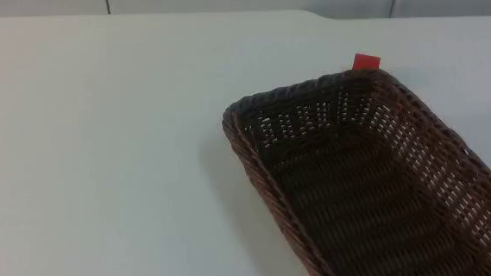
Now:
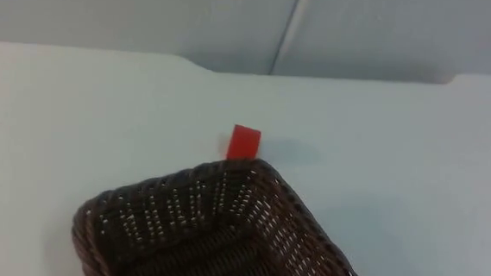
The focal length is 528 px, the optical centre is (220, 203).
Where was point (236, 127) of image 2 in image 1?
[357, 55]
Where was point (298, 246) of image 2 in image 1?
[417, 138]
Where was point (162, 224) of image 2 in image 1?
[293, 128]
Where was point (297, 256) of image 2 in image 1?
[417, 148]
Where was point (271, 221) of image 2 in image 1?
[391, 122]
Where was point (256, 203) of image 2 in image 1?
[377, 109]
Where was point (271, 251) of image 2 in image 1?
[393, 150]
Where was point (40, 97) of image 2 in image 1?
[189, 49]
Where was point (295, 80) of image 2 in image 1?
[413, 20]
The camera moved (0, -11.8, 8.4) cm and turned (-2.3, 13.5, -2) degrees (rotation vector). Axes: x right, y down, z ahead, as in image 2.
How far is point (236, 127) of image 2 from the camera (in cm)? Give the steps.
Same point in image 1: (357, 55)
Lens distortion: small
Corrected for the turn = (357, 55) rotated by (2.3, -13.5, 2) degrees = (236, 40)
Disparity in y = 40 - 127 = -87 px
Pixels from centre = 40 - 203 = -163 px
Depth = (focal length * move down - pixels from centre * move ahead) / disparity = (528 * (-11.8) - (-163) * 8.4) / (-87) = (-6230.4 - (-1369.2)) / (-87) = -4861.2 / (-87) = 55.9 cm
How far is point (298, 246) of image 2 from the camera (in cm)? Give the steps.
Same point in image 1: (417, 138)
Lens distortion: small
Corrected for the turn = (417, 138) rotated by (2.3, -13.5, 2) degrees = (287, 125)
Disparity in y = 125 - 246 = -121 px
Pixels from centre = 125 - 203 = -78 px
Depth = (focal length * move down - pixels from centre * move ahead) / disparity = (528 * (-11.8) - (-78) * 8.4) / (-121) = (-6230.4 - (-655.2)) / (-121) = -5575.2 / (-121) = 46.1 cm
